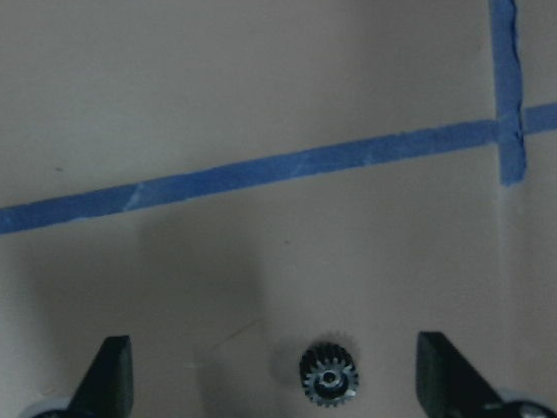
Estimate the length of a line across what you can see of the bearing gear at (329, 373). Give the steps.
Actual size ≈ 2.2 cm
Endpoints: (301, 382), (355, 366)
Size in the image = √((355 − 301)² + (382 − 366)²) = 56 px
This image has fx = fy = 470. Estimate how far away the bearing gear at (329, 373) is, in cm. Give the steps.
Depth = focal length × actual size / size in the image = 470 × 2.2 / 56 = 18.5 cm
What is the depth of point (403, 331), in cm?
18.7
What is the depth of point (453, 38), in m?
0.16
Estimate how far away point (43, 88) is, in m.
0.17
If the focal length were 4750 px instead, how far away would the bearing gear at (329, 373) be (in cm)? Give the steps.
Depth = focal length × actual size / size in the image = 4750 × 2.2 / 56 = 186.6 cm
